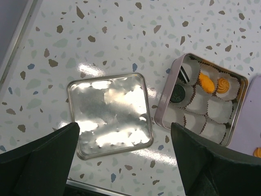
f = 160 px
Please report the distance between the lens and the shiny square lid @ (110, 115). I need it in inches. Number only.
15.1

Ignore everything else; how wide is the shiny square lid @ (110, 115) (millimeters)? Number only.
182

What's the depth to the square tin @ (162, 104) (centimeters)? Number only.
37.5

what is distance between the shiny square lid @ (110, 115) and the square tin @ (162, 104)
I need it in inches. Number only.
5.0

